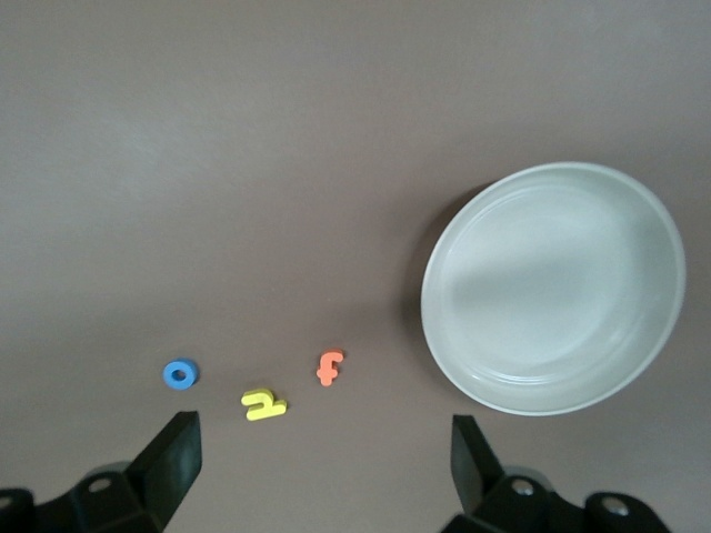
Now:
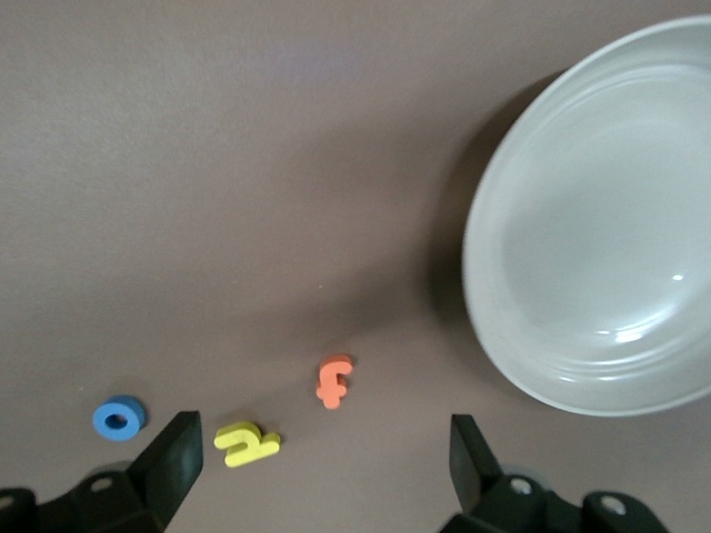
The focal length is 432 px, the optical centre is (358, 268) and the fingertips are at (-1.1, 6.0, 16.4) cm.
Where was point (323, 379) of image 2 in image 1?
[322, 363]
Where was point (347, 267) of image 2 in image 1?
[347, 290]
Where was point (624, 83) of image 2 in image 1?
[535, 193]
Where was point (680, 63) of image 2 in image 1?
[571, 186]
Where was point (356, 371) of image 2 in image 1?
[346, 361]
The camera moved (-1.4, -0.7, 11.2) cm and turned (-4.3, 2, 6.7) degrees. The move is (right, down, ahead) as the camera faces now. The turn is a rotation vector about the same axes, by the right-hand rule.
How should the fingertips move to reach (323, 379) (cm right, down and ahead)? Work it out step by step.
Match in image 1: (322, 363)
Lens distortion: small
Corrected for the turn = (322, 363) rotated by (4.3, -2, -6.7) degrees = (317, 334)
Shift in y = 334 - 379 = -45 px
Pixels from centre = 334 - 268 = 66 px
Depth = (focal length * move down - pixels from centre * move ahead) / shift = (432 * (-0.7) - 66 * 11.2) / (-45) = (-302.4 - 739.2) / (-45) = -1041.6 / (-45) = 23.1 cm
Right of the camera = (x - centre x) * depth / focal length = (323 - 358) * 23.1 / 432 = -1.9 cm
Down from the camera = (y - centre y) * depth / focal length = (379 - 268) * 23.1 / 432 = 5.9 cm
From the fingertips = (right, down, depth) - fingertips = (-1.9, 5.9, 23.1) - (-1.1, 6.0, 16.4) = (-0.8, -0.1, 6.7) cm
Would closing now pinch that exact spot? no
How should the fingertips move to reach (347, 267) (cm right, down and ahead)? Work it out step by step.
Match in image 1: (347, 290)
Lens distortion: small
Corrected for the turn = (347, 290) rotated by (4.3, -2, -6.7) degrees = (333, 260)
Shift in x = 333 - 347 = -14 px
Pixels from centre = 333 - 358 = -25 px
Depth = (focal length * move right - pixels from centre * move ahead) / shift = (432 * (-1.4) - (-25) * 11.2) / (-14) = (-604.8 - (-280)) / (-14) = -324.8 / (-14) = 23.2 cm
Right of the camera = (x - centre x) * depth / focal length = (347 - 358) * 23.2 / 432 = -0.6 cm
Down from the camera = (y - centre y) * depth / focal length = (267 - 268) * 23.2 / 432 = -0.1 cm
From the fingertips = (right, down, depth) - fingertips = (-0.6, -0.1, 23.2) - (-1.1, 6.0, 16.4) = (0.5, -6.1, 6.8) cm
Would closing now pinch that exact spot? no
